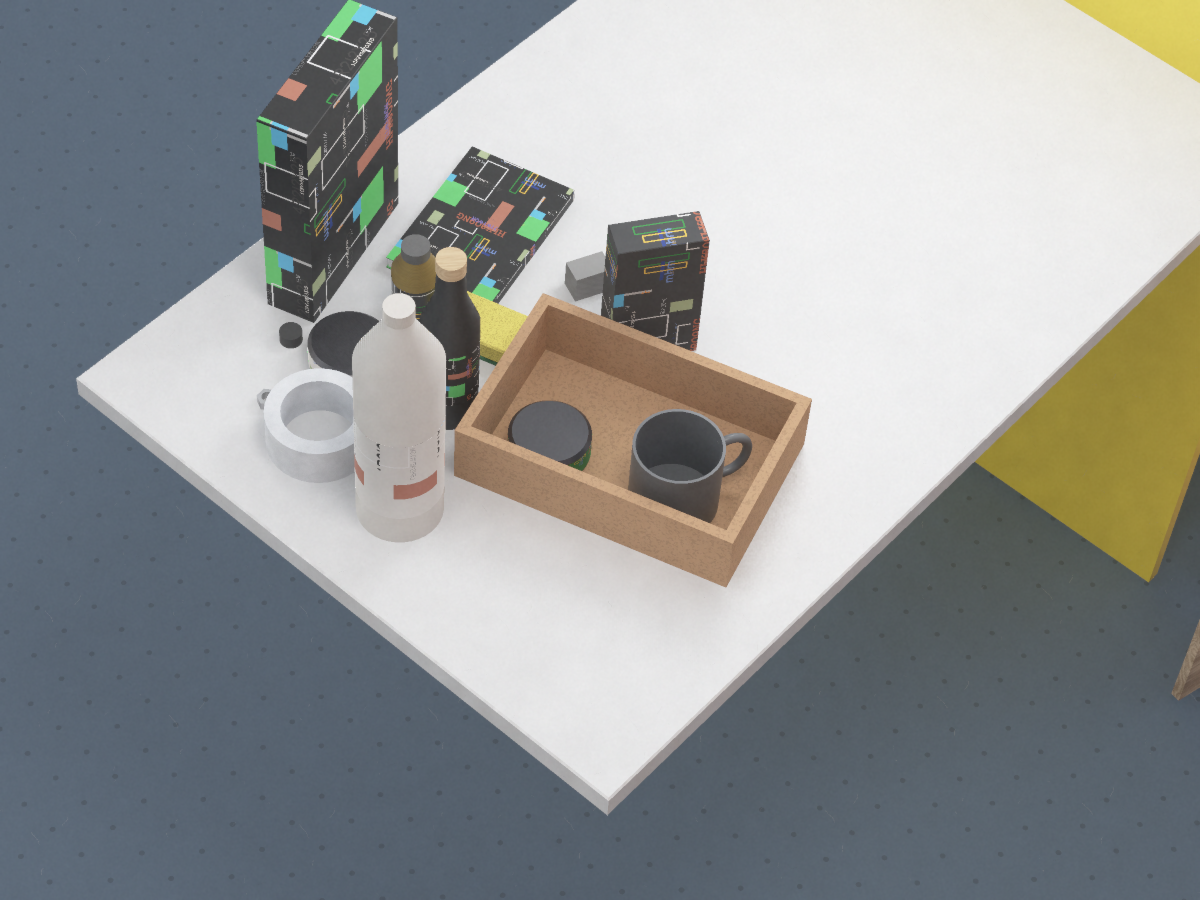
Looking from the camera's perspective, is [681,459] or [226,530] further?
[226,530]

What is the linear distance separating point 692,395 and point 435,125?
476mm

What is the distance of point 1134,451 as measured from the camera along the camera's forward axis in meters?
3.822

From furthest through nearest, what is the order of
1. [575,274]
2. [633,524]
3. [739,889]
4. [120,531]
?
1. [120,531]
2. [739,889]
3. [575,274]
4. [633,524]

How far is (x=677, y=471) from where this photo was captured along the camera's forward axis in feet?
9.698

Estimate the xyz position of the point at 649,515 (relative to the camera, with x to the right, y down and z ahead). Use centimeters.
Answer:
(4.8, 6.4, 284.8)

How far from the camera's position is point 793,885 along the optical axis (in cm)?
366.1

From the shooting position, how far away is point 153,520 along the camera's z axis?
3948mm

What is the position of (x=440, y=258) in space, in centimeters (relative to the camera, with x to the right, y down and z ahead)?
(-15.3, -18.4, 281.6)

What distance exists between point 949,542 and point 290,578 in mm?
895

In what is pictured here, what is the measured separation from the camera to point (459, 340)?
287.2 centimetres

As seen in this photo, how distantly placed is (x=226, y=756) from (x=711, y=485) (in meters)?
1.105

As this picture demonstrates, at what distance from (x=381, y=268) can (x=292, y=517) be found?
13.27 inches

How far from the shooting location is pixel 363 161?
9.874 feet

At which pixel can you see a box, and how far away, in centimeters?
(657,276), 294.8 centimeters

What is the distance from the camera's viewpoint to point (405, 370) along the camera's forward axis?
269.9 centimetres

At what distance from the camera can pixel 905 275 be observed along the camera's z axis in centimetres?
313.9

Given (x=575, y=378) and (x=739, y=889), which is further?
(x=739, y=889)
